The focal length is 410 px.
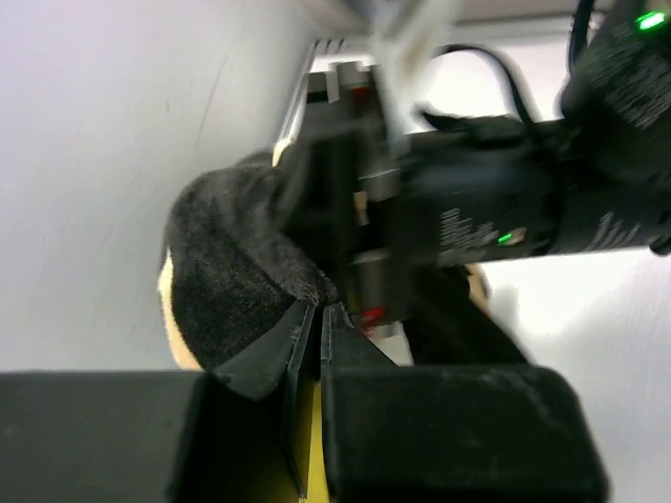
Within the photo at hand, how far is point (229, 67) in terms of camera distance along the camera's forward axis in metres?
0.69

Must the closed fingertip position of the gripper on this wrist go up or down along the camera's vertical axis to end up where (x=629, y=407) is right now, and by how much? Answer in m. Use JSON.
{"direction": "down", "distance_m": 0.151}

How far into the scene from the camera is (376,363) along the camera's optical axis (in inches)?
3.27

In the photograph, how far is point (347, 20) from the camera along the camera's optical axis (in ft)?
2.62

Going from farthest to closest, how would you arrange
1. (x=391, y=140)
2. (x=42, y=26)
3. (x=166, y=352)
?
(x=166, y=352) → (x=42, y=26) → (x=391, y=140)

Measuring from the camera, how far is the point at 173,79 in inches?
24.11

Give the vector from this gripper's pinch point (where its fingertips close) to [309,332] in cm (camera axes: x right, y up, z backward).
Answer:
(-0.2, -0.3, 4.3)

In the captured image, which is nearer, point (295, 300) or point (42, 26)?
point (295, 300)

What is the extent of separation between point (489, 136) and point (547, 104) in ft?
1.70

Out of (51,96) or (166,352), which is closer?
(51,96)

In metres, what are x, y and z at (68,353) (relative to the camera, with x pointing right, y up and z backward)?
(-0.368, -0.132, -0.553)

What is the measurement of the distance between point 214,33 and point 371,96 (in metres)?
0.64

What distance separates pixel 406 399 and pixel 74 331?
0.65m

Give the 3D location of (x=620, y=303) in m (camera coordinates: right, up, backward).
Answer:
(0.334, -0.055, -0.480)

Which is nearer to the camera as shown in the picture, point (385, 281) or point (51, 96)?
point (385, 281)

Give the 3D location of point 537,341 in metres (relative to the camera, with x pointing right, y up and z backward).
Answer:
(0.249, -0.105, -0.509)

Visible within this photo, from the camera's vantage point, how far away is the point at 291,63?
0.82 meters

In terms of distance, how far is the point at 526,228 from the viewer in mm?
155

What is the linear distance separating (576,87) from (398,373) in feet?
0.48

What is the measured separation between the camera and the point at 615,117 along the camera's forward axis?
12.5 cm

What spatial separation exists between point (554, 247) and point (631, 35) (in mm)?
76

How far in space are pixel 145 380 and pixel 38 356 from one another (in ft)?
2.05

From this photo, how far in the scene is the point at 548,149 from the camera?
151 millimetres

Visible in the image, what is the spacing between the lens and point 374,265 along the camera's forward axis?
14.3cm

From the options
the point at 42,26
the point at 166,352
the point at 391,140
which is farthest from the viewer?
the point at 166,352

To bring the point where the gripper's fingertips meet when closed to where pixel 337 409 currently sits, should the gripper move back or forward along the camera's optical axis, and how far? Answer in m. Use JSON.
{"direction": "back", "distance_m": 0.112}

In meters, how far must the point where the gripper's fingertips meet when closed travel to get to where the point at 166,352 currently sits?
0.63
